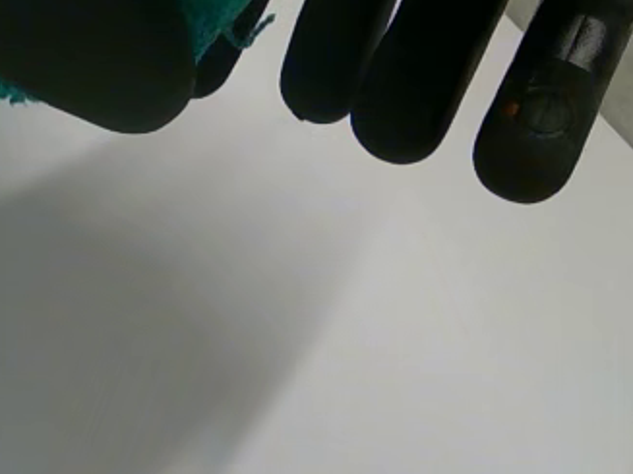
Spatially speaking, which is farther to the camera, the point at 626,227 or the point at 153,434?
the point at 626,227

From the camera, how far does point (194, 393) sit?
22.9 cm

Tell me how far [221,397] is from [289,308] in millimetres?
48

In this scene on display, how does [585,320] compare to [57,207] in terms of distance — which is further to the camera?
[585,320]

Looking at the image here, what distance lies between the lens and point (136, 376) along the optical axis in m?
0.22

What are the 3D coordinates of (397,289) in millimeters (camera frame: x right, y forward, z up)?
(33, 318, -21)

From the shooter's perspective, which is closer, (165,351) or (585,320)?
(165,351)

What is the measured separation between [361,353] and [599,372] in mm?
164

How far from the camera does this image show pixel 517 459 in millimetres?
309

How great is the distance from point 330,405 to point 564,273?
0.692ft

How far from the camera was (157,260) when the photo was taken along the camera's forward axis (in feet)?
0.80

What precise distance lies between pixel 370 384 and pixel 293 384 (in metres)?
0.04

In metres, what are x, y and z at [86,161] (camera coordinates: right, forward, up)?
(-0.076, 0.247, 0.025)

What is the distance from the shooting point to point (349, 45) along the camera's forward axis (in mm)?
145

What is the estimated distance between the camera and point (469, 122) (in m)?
0.45

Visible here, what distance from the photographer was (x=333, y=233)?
31.1 cm

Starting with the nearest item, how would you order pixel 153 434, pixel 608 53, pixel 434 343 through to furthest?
pixel 608 53 → pixel 153 434 → pixel 434 343

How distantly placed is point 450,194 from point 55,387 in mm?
241

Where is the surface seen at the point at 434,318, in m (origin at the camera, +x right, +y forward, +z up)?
(0.049, 0.324, -0.033)

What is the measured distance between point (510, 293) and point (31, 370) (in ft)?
0.79

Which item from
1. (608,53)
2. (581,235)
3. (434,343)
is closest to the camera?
(608,53)

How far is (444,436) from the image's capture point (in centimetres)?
28.8

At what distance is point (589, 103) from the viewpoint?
0.12m
